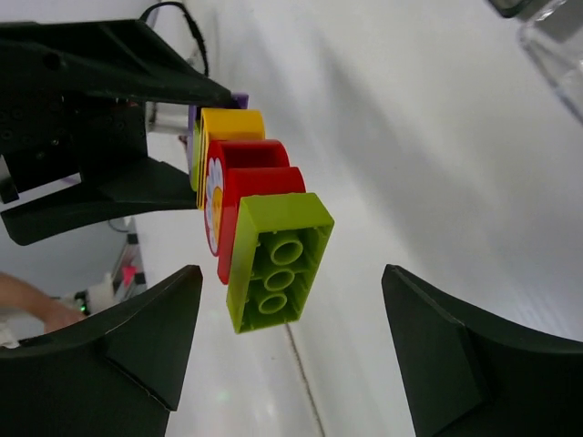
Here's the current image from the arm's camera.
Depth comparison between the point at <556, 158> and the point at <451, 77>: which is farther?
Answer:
the point at <451, 77>
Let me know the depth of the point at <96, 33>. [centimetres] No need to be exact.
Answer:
19 centimetres
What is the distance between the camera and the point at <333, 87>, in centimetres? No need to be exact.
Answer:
34 centimetres
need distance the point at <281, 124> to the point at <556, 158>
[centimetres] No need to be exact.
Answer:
28 centimetres
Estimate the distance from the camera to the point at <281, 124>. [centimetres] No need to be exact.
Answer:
41 centimetres
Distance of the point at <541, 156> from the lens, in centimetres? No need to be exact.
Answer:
21 centimetres
